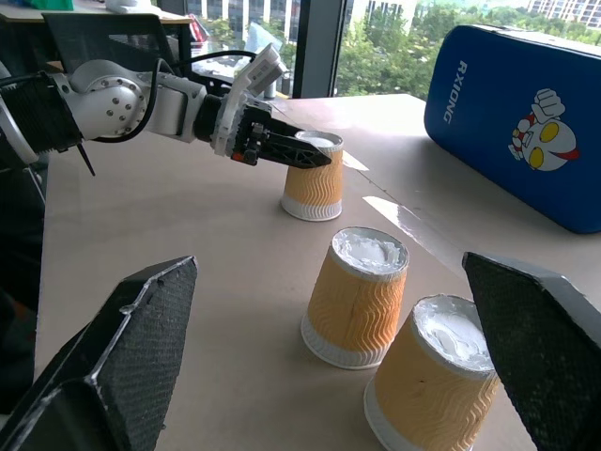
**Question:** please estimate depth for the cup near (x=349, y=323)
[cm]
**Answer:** About 25.1 centimeters.

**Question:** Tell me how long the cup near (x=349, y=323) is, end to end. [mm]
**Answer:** About 103 millimeters.

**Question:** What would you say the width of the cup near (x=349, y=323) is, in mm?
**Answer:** About 62 millimeters.

